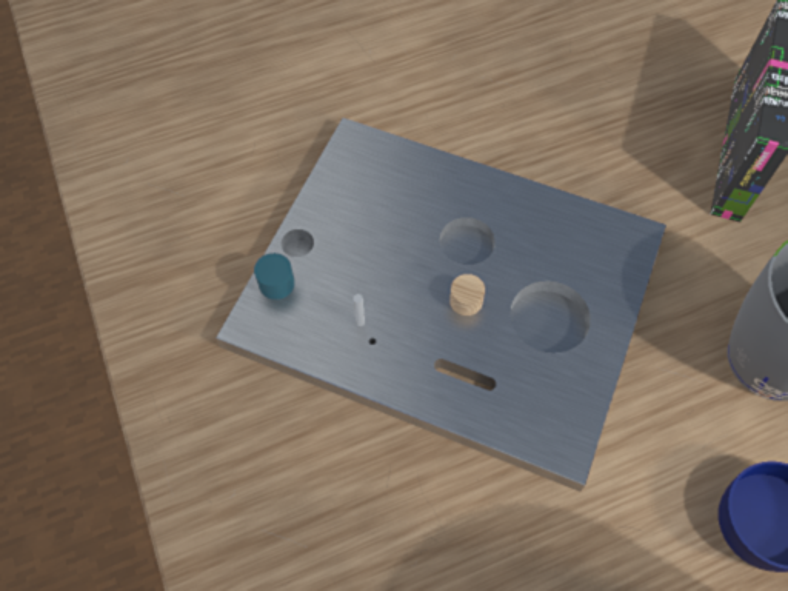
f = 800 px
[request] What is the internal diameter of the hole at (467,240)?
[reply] 3.1 cm
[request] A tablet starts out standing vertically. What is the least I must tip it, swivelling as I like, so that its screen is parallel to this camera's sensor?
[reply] 62°
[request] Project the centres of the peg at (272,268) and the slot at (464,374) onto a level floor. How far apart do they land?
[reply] 11.4 cm
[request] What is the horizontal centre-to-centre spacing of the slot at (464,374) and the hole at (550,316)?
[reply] 5.8 cm
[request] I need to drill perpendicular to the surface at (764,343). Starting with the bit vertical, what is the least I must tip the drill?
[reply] 86°
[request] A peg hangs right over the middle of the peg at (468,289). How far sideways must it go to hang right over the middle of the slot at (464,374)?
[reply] 4.3 cm
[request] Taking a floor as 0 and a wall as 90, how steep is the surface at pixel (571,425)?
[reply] 0°
